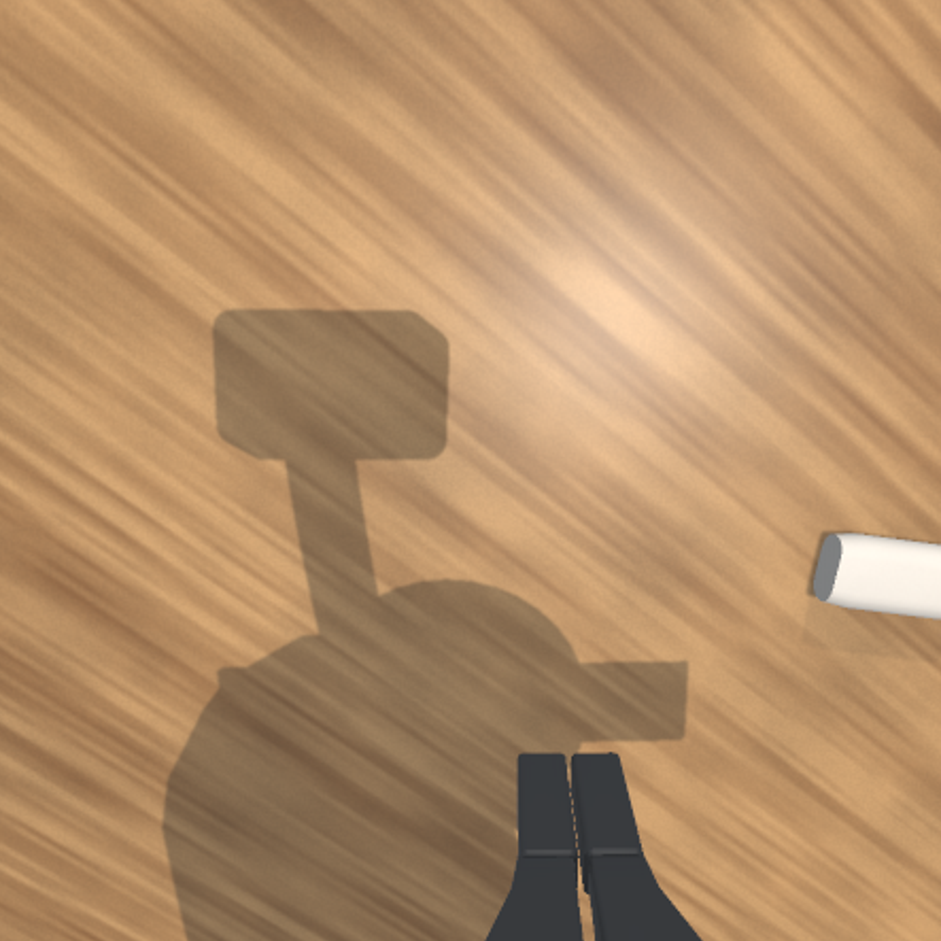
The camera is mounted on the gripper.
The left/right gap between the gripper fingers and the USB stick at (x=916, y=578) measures 9 cm right.
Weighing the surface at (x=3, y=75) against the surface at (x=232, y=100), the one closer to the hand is the surface at (x=232, y=100).
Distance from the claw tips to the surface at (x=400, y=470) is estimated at 8 cm.
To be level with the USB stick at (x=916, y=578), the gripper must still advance 5 cm.
